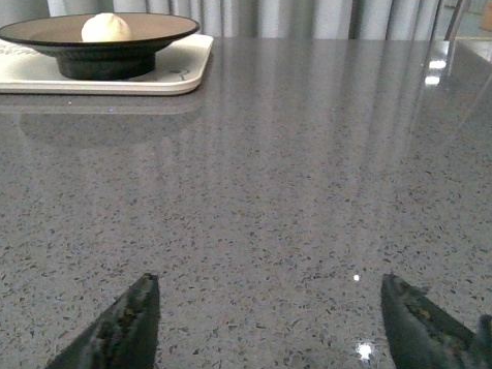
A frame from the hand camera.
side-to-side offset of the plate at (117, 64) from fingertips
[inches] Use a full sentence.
Compared with the fingertips, the plate at (117, 64) sits off to the side by 5.0 in left.
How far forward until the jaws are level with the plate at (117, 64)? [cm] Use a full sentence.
In the gripper's forward direction, the gap from the tips to the plate at (117, 64) measures 37.0 cm.
